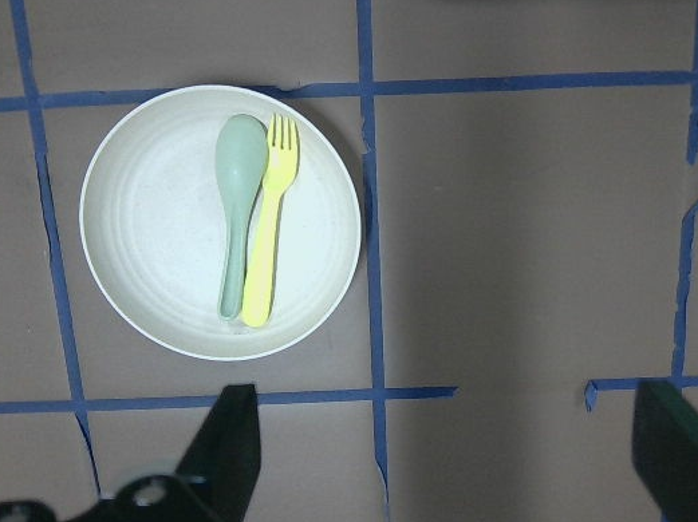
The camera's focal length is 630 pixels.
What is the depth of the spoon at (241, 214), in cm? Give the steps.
Actual size ≈ 14.1 cm
Opposite edges: (241, 114), (241, 304)
Apparent size = 304 − 114 = 190 px
Depth = focal length × actual size ÷ apparent size = 630 × 14.1 ÷ 190 = 46.8 cm
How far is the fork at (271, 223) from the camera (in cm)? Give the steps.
Actual size ≈ 15.6 cm
Opposite edges: (256, 327), (287, 118)
Apparent size = √((287 − 256)² + (327 − 118)²) = 211 px
Depth = focal length × actual size ÷ apparent size = 630 × 15.6 ÷ 211 = 46.6 cm
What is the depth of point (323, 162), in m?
0.45
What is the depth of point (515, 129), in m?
0.46
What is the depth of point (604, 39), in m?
0.44
